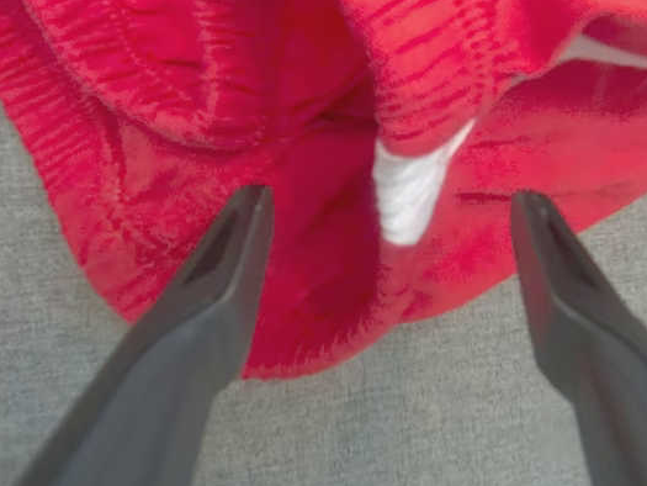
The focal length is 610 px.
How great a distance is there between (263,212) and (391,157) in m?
0.025

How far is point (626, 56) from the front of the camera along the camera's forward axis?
0.305 ft

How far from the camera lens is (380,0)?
0.069m

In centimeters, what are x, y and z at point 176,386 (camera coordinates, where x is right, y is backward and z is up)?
(-1.7, -7.3, -1.6)

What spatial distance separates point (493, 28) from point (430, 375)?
0.103 metres

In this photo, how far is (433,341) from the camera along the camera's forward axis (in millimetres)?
156

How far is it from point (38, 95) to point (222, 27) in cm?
5.2

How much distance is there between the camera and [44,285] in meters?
0.133

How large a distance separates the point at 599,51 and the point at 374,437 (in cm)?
10.7

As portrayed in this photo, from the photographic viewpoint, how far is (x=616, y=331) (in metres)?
0.074

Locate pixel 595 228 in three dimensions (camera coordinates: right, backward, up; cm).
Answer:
(7.8, -16.6, 0.4)

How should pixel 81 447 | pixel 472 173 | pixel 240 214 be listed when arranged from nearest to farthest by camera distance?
pixel 81 447
pixel 240 214
pixel 472 173

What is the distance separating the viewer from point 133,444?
0.067 m

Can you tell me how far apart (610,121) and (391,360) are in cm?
7.9

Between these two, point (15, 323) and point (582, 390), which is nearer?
point (582, 390)

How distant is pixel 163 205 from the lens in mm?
117

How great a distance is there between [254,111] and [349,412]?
81 millimetres

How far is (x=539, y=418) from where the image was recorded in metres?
0.167

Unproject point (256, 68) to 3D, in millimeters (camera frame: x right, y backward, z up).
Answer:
(-11, -103, 30)

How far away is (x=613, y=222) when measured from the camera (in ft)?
0.548

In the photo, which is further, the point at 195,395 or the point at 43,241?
the point at 43,241

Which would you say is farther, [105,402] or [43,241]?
[43,241]

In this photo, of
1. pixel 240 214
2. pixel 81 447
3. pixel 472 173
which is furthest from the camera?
pixel 472 173
